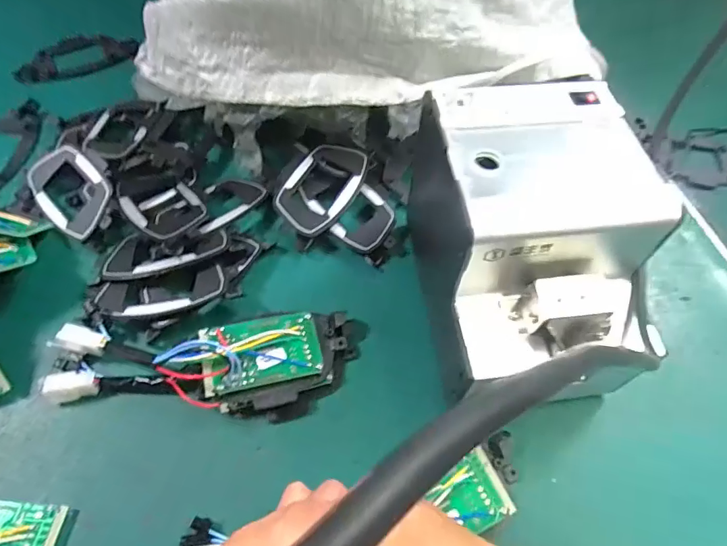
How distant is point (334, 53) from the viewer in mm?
383

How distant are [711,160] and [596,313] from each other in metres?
0.349

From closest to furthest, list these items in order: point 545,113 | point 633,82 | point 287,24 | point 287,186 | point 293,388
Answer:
point 545,113 < point 293,388 < point 287,24 < point 287,186 < point 633,82

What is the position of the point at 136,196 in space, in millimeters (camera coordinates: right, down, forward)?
(-200, -67, 416)

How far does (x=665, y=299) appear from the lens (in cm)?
39.0

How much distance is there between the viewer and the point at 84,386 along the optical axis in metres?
0.331

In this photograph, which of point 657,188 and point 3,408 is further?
point 3,408

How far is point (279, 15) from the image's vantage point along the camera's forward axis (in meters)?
0.358

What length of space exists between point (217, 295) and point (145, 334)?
0.200ft

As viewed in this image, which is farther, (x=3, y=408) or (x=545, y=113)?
(x=3, y=408)

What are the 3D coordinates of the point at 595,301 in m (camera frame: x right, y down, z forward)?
(0.137, 0.017, 0.269)

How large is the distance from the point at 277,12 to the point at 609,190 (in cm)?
27.3

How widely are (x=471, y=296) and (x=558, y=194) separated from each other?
3.11 inches

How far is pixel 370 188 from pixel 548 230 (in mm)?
211

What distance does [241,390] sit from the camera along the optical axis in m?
0.321

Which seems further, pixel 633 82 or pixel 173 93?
pixel 633 82

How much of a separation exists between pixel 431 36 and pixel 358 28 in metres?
0.061

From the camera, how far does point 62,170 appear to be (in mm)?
427

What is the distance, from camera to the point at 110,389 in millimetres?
335

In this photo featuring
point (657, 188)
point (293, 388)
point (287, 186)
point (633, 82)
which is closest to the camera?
point (657, 188)

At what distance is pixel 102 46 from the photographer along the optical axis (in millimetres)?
547

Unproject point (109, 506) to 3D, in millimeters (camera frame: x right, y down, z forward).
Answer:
(-160, 148, 300)

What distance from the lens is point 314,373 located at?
33.3cm
